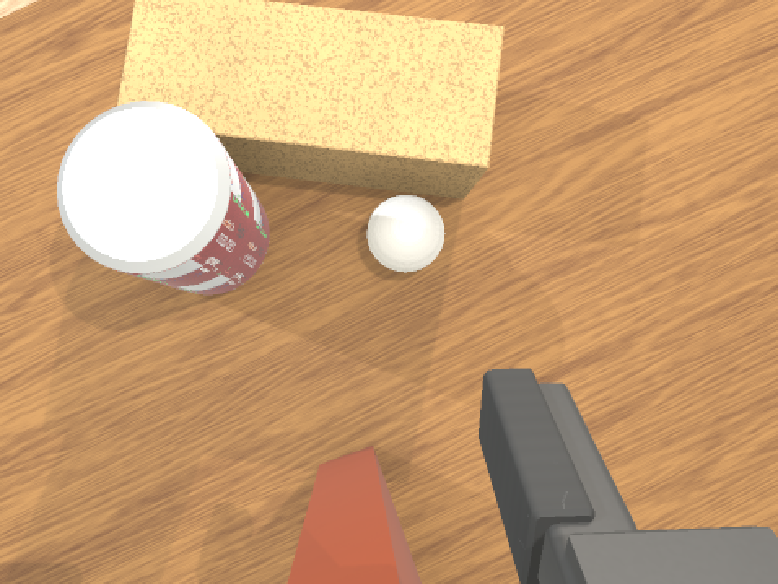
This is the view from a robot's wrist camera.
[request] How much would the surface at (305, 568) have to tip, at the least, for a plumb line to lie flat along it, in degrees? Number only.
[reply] 0
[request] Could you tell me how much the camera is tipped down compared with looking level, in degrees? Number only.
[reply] 85
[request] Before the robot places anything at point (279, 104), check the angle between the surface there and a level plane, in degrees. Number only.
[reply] 0
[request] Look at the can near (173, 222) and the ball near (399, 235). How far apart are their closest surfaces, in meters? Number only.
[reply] 0.053
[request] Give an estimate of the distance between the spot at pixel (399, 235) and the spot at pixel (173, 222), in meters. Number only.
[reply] 0.121
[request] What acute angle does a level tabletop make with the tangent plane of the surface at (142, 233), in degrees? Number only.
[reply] 0
